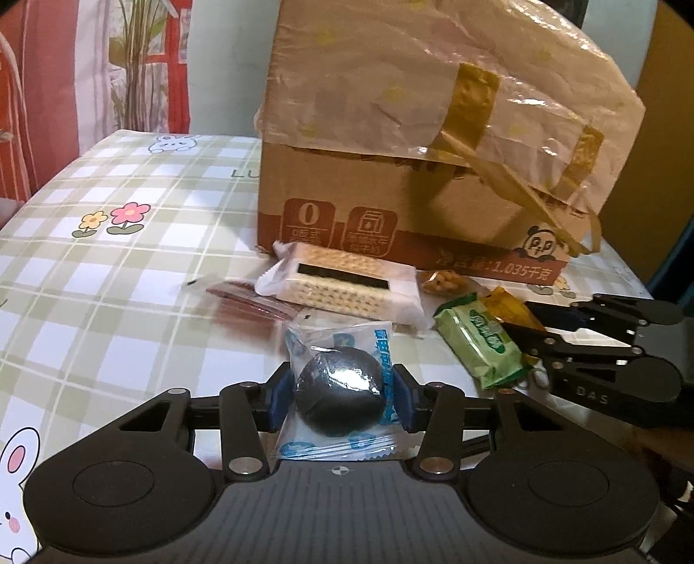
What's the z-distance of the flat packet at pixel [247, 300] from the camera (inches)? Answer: ~7.8 in.
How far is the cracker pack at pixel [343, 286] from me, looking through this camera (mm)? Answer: ~197 mm.
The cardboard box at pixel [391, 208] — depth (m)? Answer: ~0.215 m.
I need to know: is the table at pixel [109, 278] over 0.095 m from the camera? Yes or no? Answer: Yes.
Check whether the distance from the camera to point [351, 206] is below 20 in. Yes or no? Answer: Yes.
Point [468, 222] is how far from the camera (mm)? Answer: ~225 mm.
